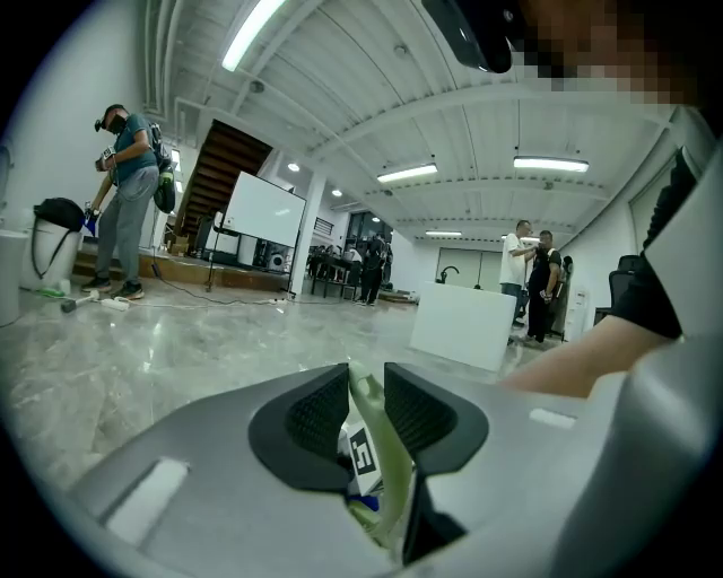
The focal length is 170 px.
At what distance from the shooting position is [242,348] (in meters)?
0.75

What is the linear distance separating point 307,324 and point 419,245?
4978 mm

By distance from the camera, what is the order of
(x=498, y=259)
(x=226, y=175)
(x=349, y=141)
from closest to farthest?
(x=349, y=141) → (x=226, y=175) → (x=498, y=259)

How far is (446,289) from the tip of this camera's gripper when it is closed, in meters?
1.27

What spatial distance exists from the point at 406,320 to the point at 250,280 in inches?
99.58

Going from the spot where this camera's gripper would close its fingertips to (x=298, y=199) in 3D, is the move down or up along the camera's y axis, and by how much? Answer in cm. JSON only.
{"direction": "up", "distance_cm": 148.5}

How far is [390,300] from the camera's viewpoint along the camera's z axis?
5.47 meters

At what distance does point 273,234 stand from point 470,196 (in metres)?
4.10

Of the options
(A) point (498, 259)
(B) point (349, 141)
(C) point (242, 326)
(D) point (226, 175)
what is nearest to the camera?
(C) point (242, 326)

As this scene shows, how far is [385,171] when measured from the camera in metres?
3.09

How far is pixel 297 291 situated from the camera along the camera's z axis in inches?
122.44

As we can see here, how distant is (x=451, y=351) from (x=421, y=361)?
0.923 ft

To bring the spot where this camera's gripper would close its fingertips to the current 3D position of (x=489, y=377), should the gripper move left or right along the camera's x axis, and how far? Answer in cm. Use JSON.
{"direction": "right", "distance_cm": 79.9}

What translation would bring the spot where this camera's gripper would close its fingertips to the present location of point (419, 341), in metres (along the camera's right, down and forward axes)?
(0.436, 0.401, 1.191)

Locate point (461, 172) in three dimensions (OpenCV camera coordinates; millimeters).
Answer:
(1813, -2126, 2593)

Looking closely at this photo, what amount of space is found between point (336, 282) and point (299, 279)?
853 millimetres

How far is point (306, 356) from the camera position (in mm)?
864

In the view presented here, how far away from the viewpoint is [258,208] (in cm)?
207.6

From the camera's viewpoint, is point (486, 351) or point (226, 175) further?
point (226, 175)

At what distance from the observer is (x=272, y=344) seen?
88.8cm

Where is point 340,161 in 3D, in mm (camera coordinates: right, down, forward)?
(-492, -2543, 3041)

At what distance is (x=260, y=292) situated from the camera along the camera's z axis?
7.693ft

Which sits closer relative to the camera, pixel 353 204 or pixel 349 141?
pixel 349 141

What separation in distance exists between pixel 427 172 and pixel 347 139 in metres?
1.42

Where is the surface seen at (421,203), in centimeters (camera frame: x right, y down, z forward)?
(153.0, -218.2, 416.9)

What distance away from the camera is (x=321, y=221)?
18.331 ft
